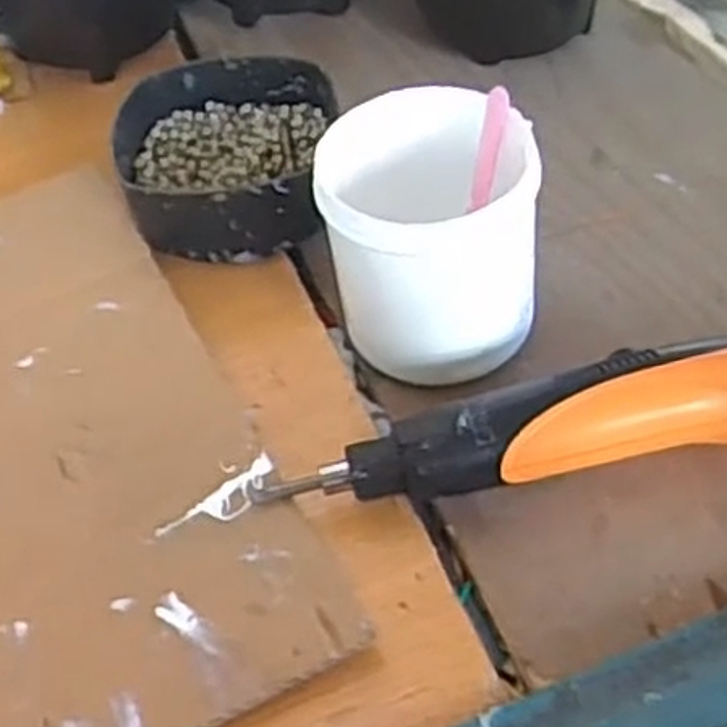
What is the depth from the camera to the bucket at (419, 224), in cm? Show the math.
Opposite edges: (427, 85), (427, 387)
Physical size parallel to the image plane ≈ 14.1 cm
Size in pixels = 387 − 85 = 302 px
Focal length ≈ 1060 px
Distance = focal length × physical size ÷ size in pixels = 1060 × 14.1 ÷ 302 = 49.5 cm
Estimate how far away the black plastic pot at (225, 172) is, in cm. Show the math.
Opposite edges: (115, 118), (336, 118)
Physical size parallel to the image plane ≈ 12.1 cm
Size in pixels = 336 − 115 = 221 px
Distance = focal length × physical size ÷ size in pixels = 1060 × 12.1 ÷ 221 = 58.0 cm
